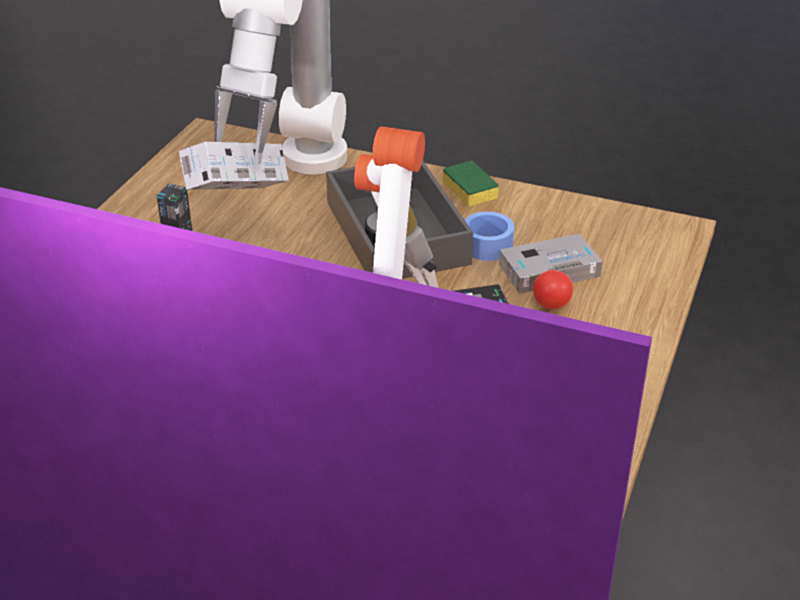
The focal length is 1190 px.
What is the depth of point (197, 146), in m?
2.02
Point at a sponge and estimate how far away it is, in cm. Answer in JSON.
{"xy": [470, 183], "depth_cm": 243.9}
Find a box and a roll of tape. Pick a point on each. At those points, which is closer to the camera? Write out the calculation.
Box: pixel (232, 166), depth ≈ 205.9 cm
Roll of tape: pixel (491, 228), depth ≈ 233.8 cm
Comparison: 205.9 < 233.8
Answer: box
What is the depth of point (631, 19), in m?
4.99
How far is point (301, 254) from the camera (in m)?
2.30
